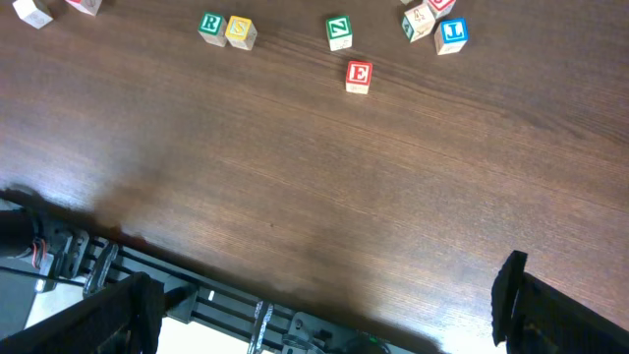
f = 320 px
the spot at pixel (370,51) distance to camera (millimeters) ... 446
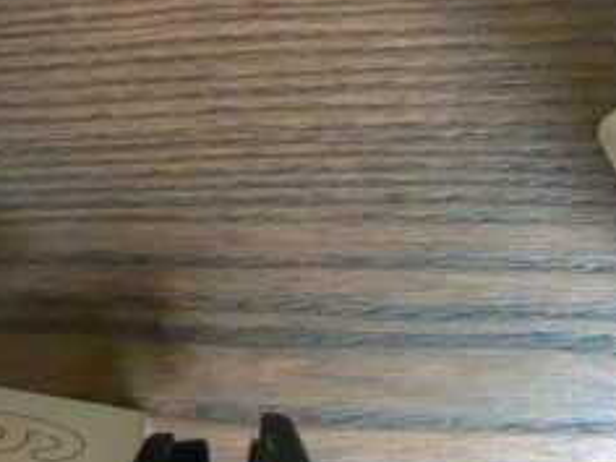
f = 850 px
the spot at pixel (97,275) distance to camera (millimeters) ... 113
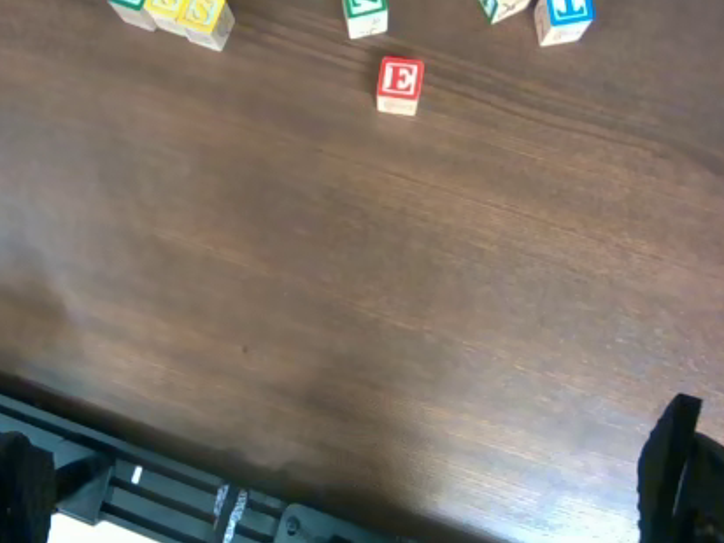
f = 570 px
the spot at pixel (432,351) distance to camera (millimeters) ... 426
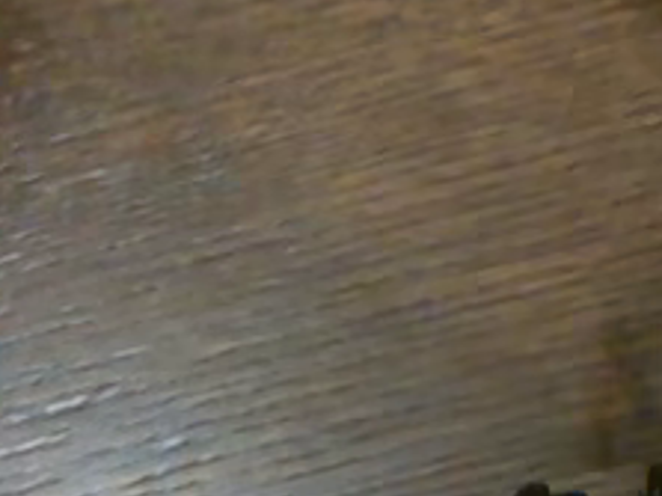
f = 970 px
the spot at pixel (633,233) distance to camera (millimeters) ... 99
